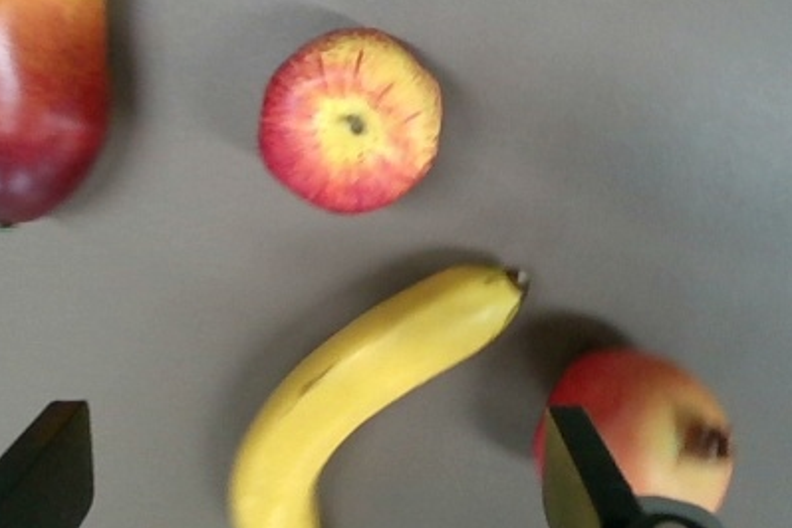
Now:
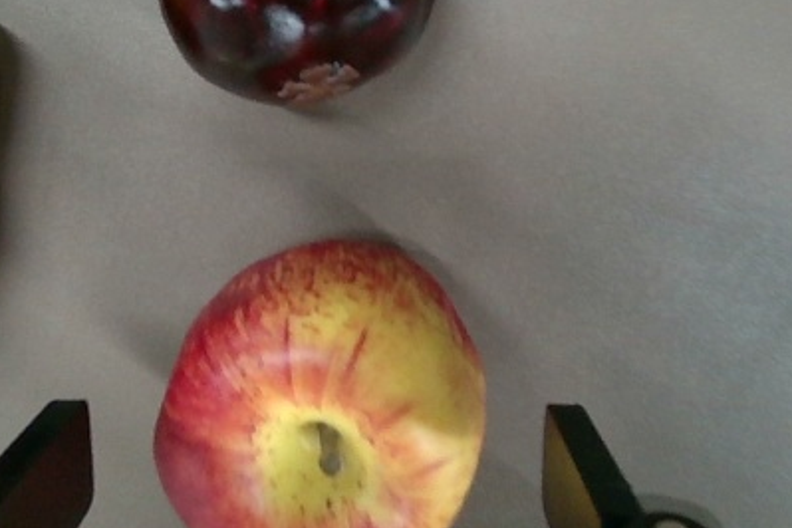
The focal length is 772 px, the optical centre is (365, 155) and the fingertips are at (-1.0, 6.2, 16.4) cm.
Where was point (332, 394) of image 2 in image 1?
[350, 87]
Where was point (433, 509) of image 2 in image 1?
[418, 144]
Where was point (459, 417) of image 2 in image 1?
[421, 90]
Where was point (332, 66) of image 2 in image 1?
out of view
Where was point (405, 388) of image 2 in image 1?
[388, 75]
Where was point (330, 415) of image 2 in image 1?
[351, 101]
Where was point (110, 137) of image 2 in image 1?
[191, 6]
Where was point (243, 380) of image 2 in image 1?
[301, 89]
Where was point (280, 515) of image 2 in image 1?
[335, 163]
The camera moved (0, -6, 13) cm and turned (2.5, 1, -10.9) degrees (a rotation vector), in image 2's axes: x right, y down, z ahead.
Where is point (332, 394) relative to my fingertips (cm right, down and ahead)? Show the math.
In image 1: (350, 87)
Lens distortion: small
Corrected for the turn = (350, 87) rotated by (-2.5, -1, 10.9) degrees = (347, 118)
Disparity in y = 118 - 394 = -276 px
Pixels from centre = 118 - 155 = -37 px
Depth = (focal length × move down - pixels from centre × move ahead) / disparity = (772 × (-6) - (-37) × 13) / (-276) = (-4632 - (-481)) / (-276) = -4151 / (-276) = 15.0 cm
Right of the camera = (x - centre x) × depth / focal length = (332 - 365) × 15.0 / 772 = -0.6 cm
Down from the camera = (y - centre y) × depth / focal length = (394 - 155) × 15.0 / 772 = 4.6 cm
From the fingertips = (right, down, depth) - fingertips = (-0.6, 4.6, 15.0) - (-1.0, 6.2, 16.4) = (0.4, -1.6, -1.4) cm
Between the fingers? maybe
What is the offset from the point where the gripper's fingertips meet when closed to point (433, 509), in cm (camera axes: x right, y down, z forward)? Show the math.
In image 1: (418, 144)
Lens distortion: small
Corrected for the turn = (418, 144) rotated by (-2.5, -1, 10.9) degrees = (403, 186)
Disparity in y = 186 - 509 = -323 px
Pixels from centre = 186 - 155 = 31 px
Depth = (focal length × move down - pixels from centre × move ahead) / disparity = (772 × (-6) - 31 × 13) / (-323) = (-4632 - 403) / (-323) = -5035 / (-323) = 15.6 cm
Right of the camera = (x - centre x) × depth / focal length = (433 - 365) × 15.6 / 772 = 1.4 cm
Down from the camera = (y - centre y) × depth / focal length = (509 - 155) × 15.6 / 772 = 7.2 cm
From the fingertips = (right, down, depth) - fingertips = (1.4, 7.2, 15.6) - (-1.0, 6.2, 16.4) = (2.4, 1.0, -0.8) cm
Between the fingers? maybe
